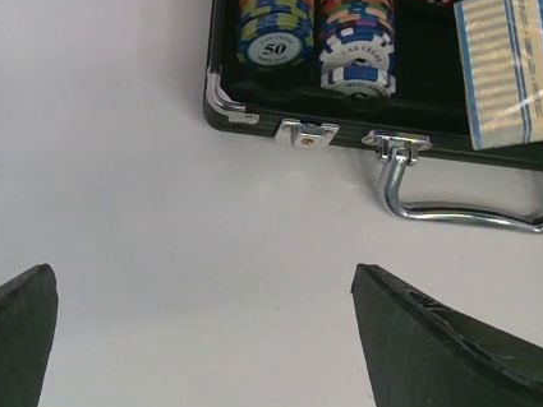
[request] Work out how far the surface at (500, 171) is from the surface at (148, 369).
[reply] Around 0.223 metres
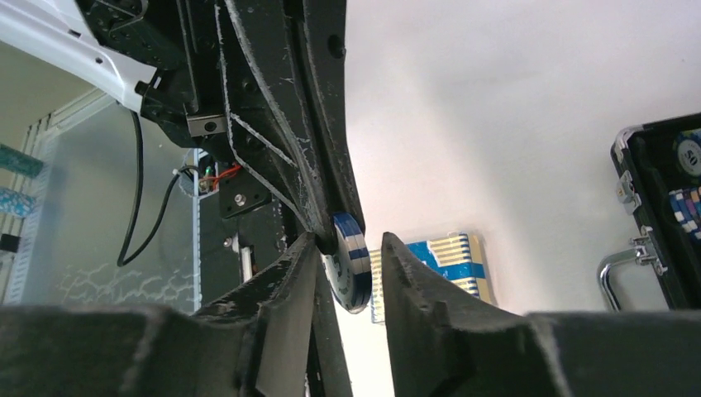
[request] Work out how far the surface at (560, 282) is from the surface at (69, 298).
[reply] Around 0.620 metres
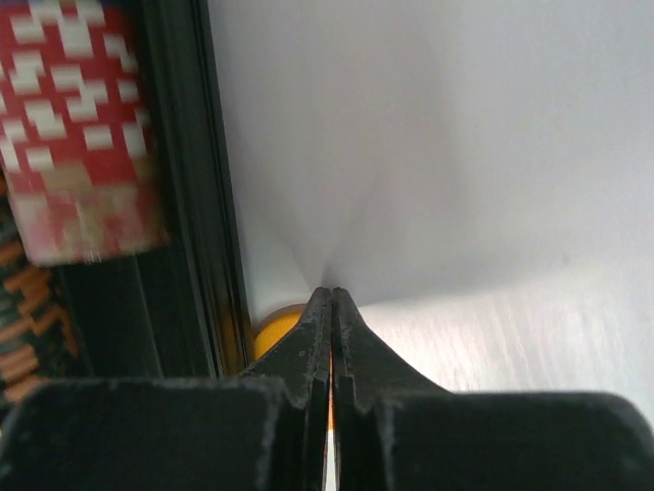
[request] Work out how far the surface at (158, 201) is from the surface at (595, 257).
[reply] Around 0.127 metres
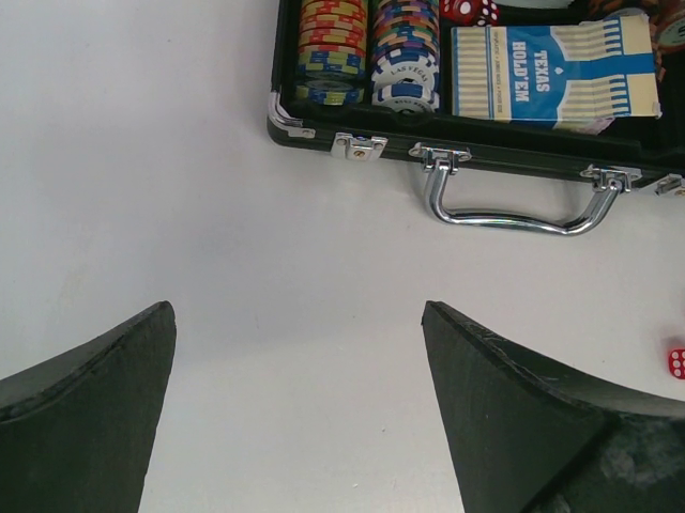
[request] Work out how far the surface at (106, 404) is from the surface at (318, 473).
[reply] Around 0.168 metres
